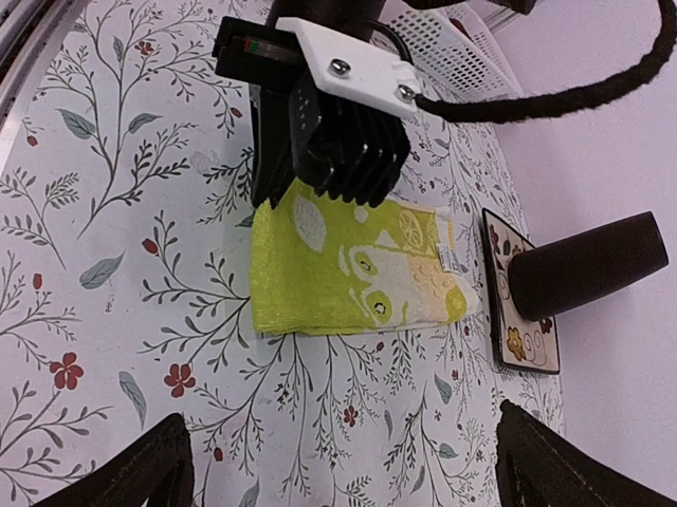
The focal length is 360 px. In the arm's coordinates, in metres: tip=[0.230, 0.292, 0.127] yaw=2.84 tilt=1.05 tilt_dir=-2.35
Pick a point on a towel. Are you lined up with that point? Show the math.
Towel: at (340, 268)
Spot straight below the gripper: (210, 418)
Offset right in the image ≈ 0.081 m
Offset up in the image ≈ 0.106 m
Image right, in the arm's axes = (cos(yaw), sin(yaw)) = (cos(2.84), sin(2.84)) = (-0.955, 0.297)
Image up, in the arm's axes = (-sin(yaw), cos(yaw)) = (-0.297, -0.955)
Move = offset right × image right + offset up × image up = 0.081 × (-0.955, 0.297) + 0.106 × (-0.297, -0.955) = (-0.109, -0.077) m
Goal = tip + move = (0.230, 0.292) + (-0.109, -0.077) = (0.121, 0.215) m
Distance to move = √((-0.109)² + (-0.077)²) = 0.133 m
Lined up (within 0.02 m)? 0.133 ≥ 0.02, so no
